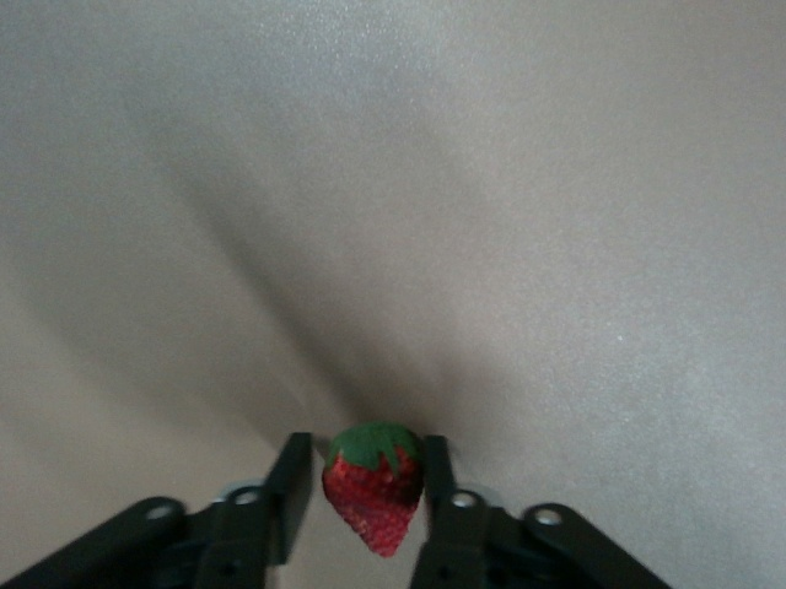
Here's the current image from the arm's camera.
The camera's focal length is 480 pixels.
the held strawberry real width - 0.03 meters
